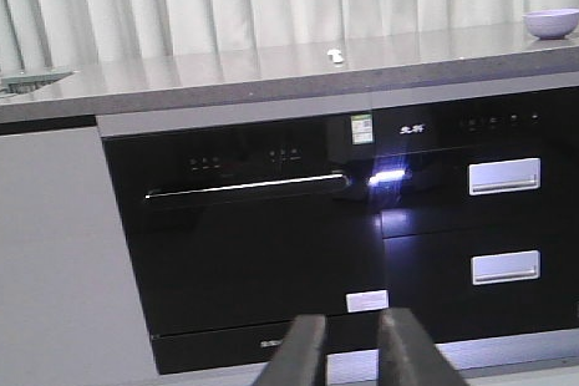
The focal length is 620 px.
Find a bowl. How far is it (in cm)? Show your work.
Pixel: (554, 24)
Endpoints: (526, 24), (577, 24)
Apparent size = 577 - 526 = 51 px
Physical size: about 11.1 cm
Depth = focal length * physical size / apparent size = 620 * 11.1 / 51 = 134.9 cm
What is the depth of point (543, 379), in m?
1.579
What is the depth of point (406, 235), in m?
1.469
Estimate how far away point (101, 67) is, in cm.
176.4
